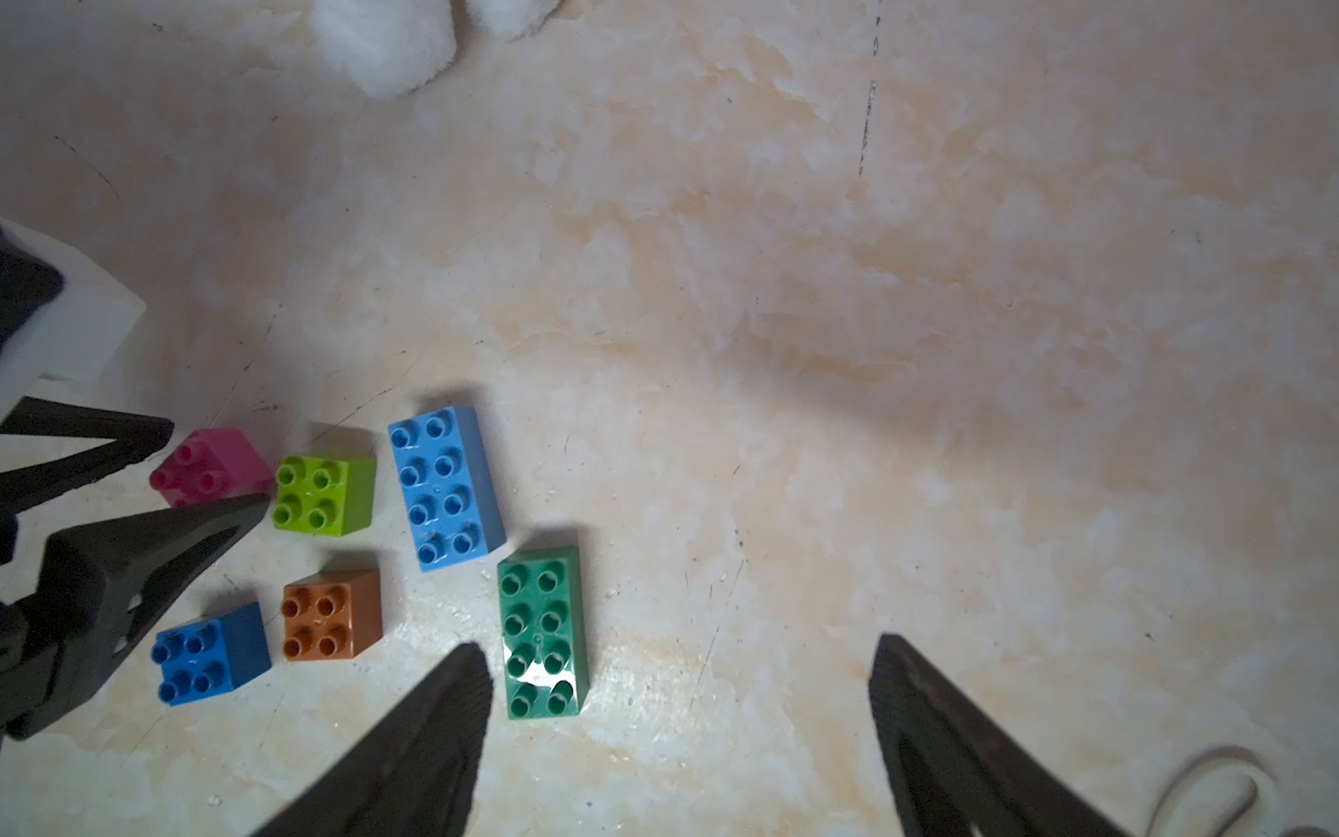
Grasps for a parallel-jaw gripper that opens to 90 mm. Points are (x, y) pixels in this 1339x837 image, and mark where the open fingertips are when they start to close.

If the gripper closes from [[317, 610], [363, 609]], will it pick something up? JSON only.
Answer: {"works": false, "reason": "too_narrow"}

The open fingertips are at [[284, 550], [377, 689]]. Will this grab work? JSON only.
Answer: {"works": true}

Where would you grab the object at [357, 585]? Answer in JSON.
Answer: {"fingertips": [[277, 615], [403, 607]]}

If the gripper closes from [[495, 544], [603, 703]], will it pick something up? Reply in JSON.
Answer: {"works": false, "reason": "blocked"}

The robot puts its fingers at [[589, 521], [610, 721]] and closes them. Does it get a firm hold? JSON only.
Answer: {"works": false, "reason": "slips"}

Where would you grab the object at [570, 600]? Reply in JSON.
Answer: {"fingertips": [[490, 630], [605, 619]]}

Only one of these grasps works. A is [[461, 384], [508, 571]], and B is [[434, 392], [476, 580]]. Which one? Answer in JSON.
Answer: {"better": "B", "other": "blocked"}

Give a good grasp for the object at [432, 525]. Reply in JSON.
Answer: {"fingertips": [[398, 502], [508, 470]]}

